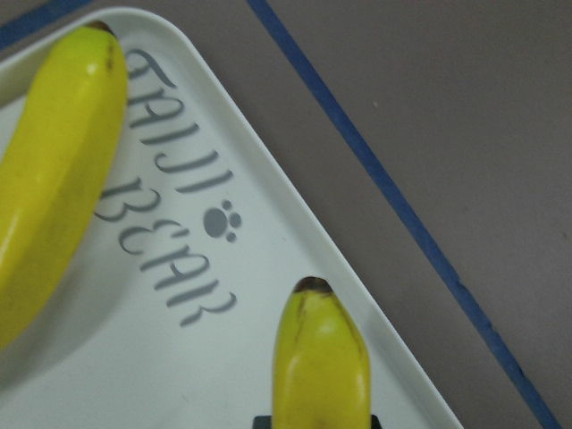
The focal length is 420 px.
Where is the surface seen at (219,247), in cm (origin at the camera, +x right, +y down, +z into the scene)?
(-3.3, 1.5, 20.4)

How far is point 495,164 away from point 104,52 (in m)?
0.214

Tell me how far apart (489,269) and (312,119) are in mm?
131

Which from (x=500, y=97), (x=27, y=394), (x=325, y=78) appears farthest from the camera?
(x=500, y=97)

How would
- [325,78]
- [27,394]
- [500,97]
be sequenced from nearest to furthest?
[27,394] < [325,78] < [500,97]

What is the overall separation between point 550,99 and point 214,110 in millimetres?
208

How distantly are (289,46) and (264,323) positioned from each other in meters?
0.147

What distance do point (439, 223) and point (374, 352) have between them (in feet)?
0.262

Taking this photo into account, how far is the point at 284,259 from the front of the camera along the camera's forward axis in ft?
0.689

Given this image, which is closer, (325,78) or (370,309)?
(370,309)

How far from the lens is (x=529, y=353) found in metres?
0.234

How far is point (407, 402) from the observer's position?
212 millimetres

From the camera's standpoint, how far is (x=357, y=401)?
0.410 feet

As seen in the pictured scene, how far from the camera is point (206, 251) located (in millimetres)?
203

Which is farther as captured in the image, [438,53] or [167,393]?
[438,53]

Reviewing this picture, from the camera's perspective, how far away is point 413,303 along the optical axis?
0.223 m

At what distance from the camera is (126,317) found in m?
0.192

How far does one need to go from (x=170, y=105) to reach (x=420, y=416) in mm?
201

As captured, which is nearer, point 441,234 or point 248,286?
point 248,286

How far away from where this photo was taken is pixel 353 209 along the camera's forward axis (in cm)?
22.3

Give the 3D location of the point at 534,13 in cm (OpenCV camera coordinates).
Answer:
(15.9, -13.0, 26.5)

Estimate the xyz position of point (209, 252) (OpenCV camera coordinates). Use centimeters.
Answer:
(-3.8, 1.7, 20.3)

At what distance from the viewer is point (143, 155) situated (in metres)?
0.202
